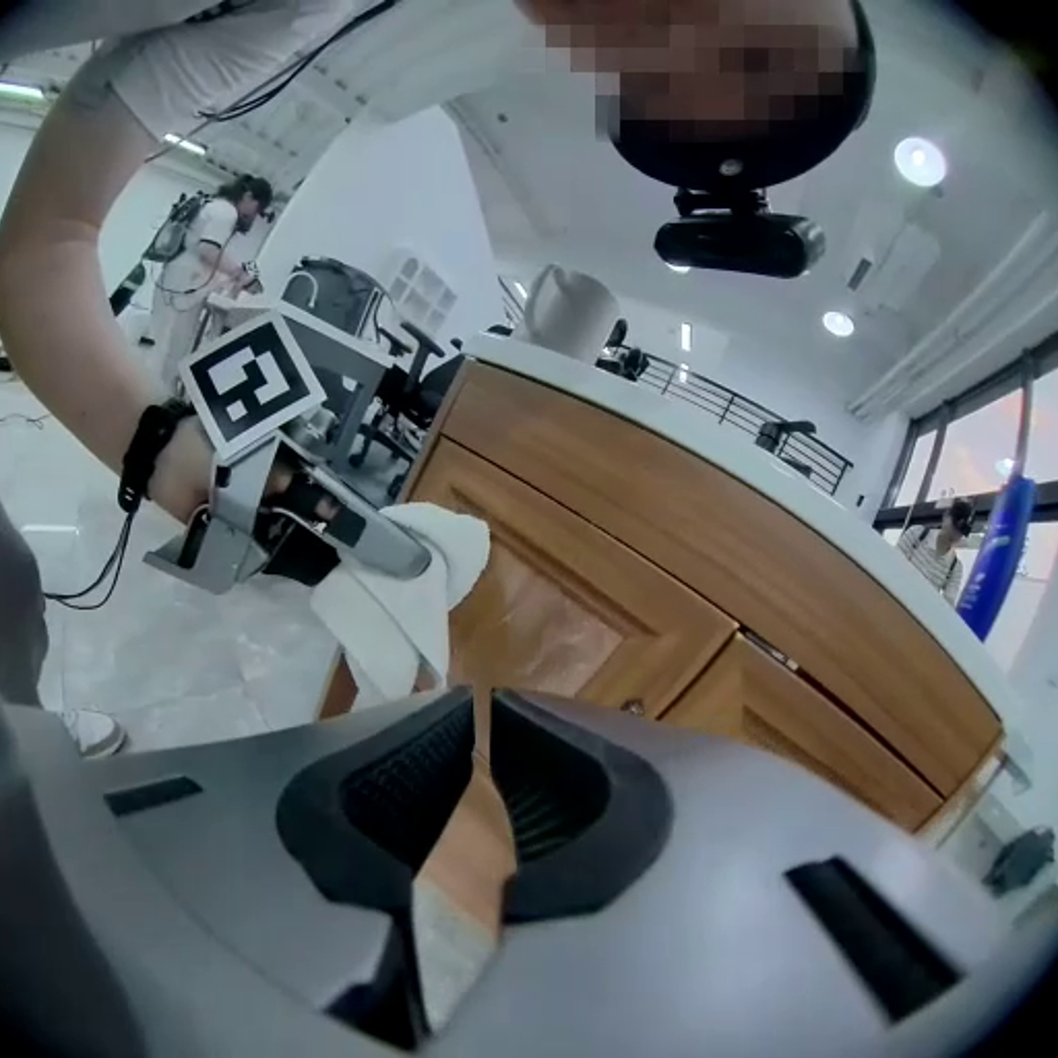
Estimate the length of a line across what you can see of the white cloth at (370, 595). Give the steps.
Real size ≈ 9.3 cm
Endpoints: (324, 580), (447, 622)
Size in the image = √((447 − 324)² + (622 − 580)²) = 130 px
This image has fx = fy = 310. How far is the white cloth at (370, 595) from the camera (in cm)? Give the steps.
Distance from the camera = focal length × real size ÷ size in the image = 310 × 9.3 ÷ 130 = 22.2 cm
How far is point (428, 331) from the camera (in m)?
3.87
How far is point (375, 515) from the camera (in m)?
0.19
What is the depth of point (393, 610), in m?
0.21
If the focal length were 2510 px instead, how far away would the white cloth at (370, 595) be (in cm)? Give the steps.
Distance from the camera = focal length × real size ÷ size in the image = 2510 × 9.3 ÷ 130 = 179.6 cm
